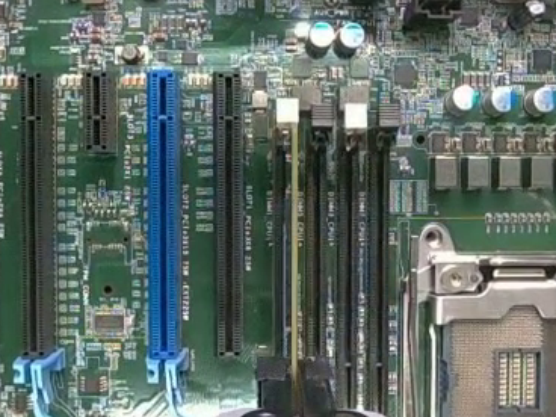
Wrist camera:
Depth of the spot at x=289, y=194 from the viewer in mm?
194

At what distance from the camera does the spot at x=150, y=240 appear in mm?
186

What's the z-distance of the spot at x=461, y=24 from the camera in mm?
197

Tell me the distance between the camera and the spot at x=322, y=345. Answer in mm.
196

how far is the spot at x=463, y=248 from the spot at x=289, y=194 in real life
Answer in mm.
61

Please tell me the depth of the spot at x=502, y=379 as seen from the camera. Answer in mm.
201

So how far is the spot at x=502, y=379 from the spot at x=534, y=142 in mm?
80

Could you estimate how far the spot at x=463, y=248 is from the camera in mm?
200

